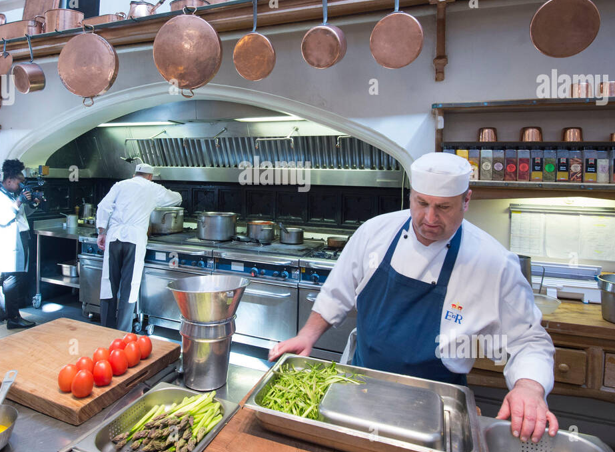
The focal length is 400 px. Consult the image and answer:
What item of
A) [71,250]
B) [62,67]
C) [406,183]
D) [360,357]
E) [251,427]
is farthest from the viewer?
[71,250]

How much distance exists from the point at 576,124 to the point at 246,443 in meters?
3.20

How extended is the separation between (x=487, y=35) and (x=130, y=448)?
354 cm

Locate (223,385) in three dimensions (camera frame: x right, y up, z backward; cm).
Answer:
(-37, -69, -177)

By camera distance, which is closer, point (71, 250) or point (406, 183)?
point (406, 183)

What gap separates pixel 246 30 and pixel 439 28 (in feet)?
5.75

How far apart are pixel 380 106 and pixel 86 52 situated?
2436 mm

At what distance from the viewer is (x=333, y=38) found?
2.96 meters

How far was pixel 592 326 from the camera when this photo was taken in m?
2.67

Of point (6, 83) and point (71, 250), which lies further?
point (71, 250)

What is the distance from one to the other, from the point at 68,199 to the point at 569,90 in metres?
6.66

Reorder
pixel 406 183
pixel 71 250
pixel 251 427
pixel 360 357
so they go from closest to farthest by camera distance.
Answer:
1. pixel 251 427
2. pixel 360 357
3. pixel 406 183
4. pixel 71 250

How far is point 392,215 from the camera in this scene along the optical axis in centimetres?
217

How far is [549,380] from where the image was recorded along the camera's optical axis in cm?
160

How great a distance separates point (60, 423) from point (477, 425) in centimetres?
145

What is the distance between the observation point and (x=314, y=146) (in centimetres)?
531

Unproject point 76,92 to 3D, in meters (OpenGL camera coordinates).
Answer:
(-1.78, 1.03, -2.91)

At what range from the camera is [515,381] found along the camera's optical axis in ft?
5.40

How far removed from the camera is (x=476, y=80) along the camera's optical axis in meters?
3.26

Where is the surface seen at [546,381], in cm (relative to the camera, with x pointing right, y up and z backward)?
(87, -57, -159)

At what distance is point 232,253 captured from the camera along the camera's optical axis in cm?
449

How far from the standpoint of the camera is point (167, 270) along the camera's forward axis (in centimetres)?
476

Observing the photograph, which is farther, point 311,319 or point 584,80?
point 584,80
